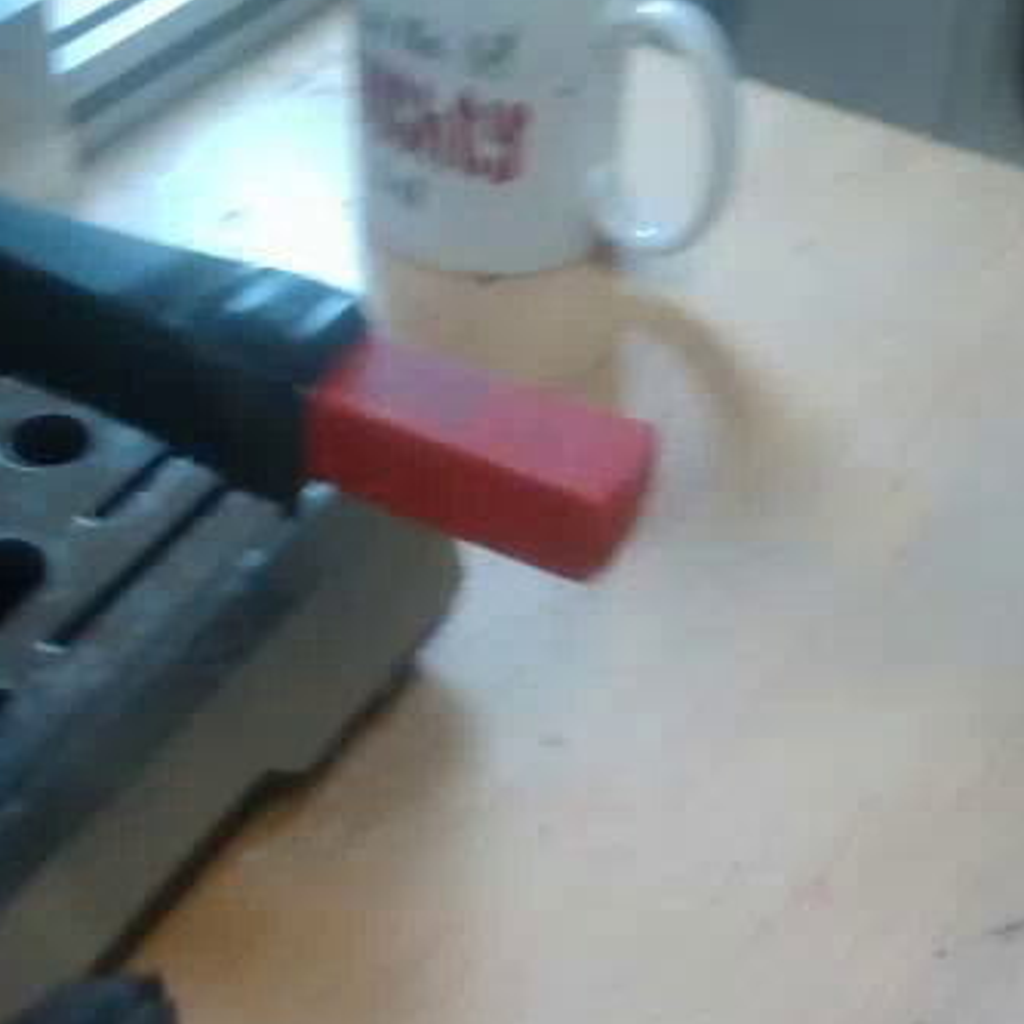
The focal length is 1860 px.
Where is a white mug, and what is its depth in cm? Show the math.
Location: (499, 7)
Edge pixels: (361, 75), (733, 75)
Apparent size = 733 - 361 = 372 px
Real size ~ 10.5 cm
Distance from the camera = focal length * real size / apparent size = 1860 * 10.5 / 372 = 52.5 cm
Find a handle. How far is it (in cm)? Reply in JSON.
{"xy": [678, 29], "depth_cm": 51.2}
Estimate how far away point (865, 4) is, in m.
1.222
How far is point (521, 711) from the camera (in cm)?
43.1
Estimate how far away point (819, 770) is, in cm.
42.8
